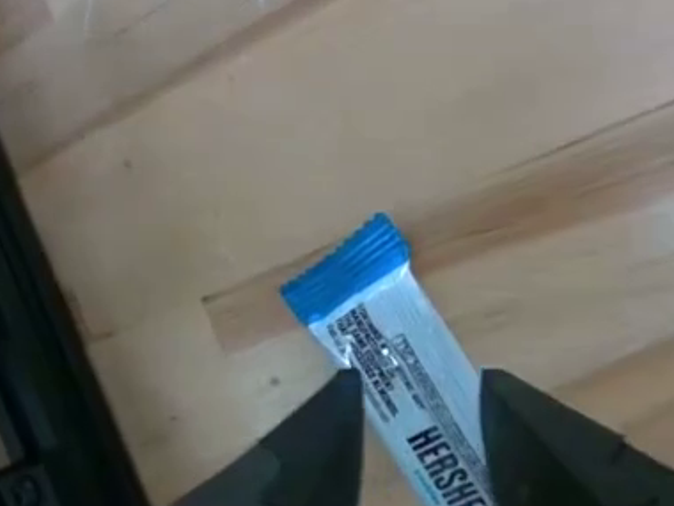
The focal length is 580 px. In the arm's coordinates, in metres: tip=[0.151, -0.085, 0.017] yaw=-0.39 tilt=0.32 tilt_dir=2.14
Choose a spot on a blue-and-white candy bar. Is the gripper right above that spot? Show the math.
Blue-and-white candy bar: at (392, 352)
Going straight down, the gripper lands at: (444, 354)
Error right in the picture: about -0.012 m
Error up in the picture: about 0.000 m
Picture right, in the arm's axes = (cos(yaw), sin(yaw)) = (cos(-0.39), sin(-0.39)) = (0.925, -0.380)
Picture up, in the arm's axes = (-sin(yaw), cos(yaw)) = (0.380, 0.925)
Move = error right * picture right + error up * picture up = -0.012 * (0.925, -0.380) + 0.000 * (0.380, 0.925) = (-0.011, 0.005) m
Target = tip + move = (0.151, -0.085) + (-0.011, 0.005) = (0.140, -0.080) m
Distance to move = sqrt((-0.011)^2 + 0.005^2) = 0.012 m
Lined up (within 0.02 m)? 0.012 < 0.02, so yes
